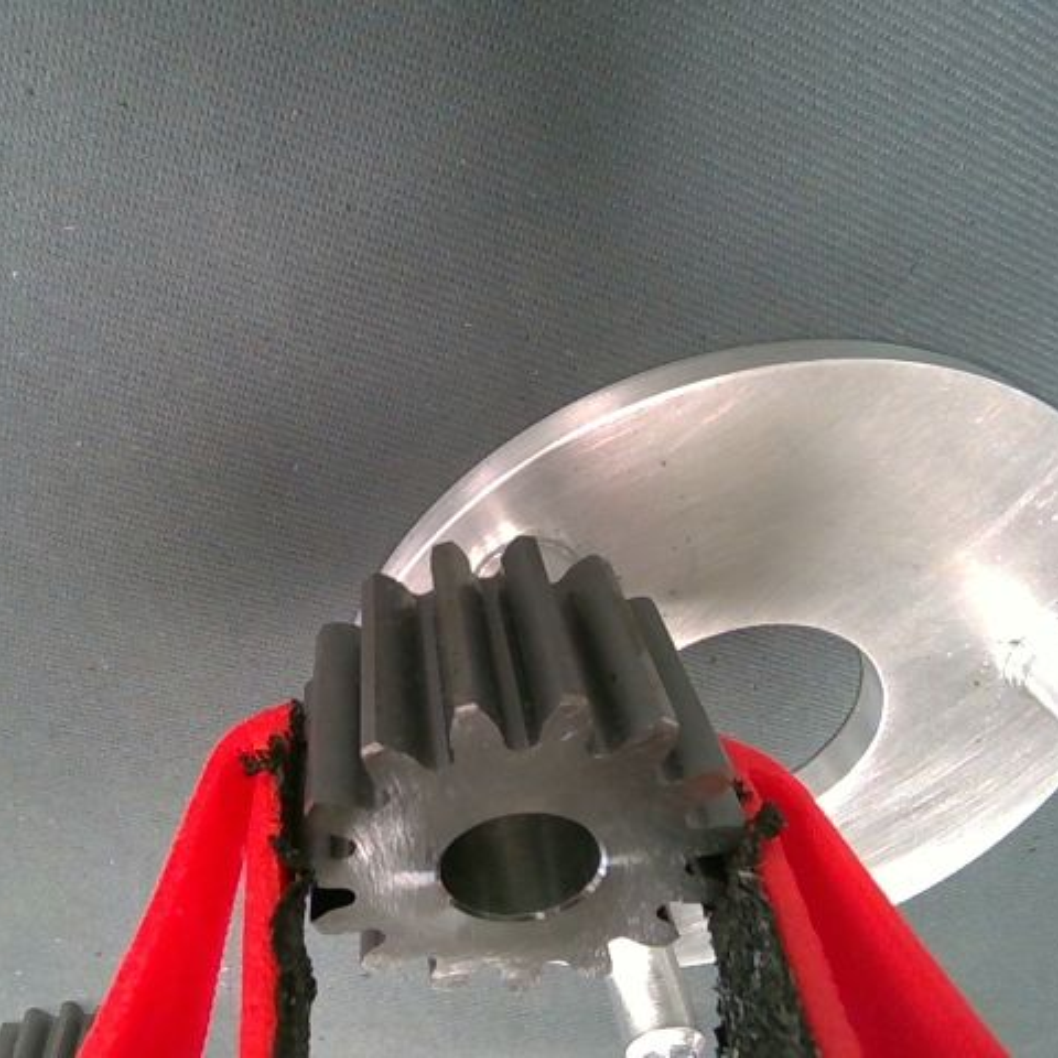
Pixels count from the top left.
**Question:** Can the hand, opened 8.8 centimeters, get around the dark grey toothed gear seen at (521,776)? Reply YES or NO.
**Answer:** YES

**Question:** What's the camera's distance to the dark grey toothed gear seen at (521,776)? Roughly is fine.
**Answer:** 7 centimeters.

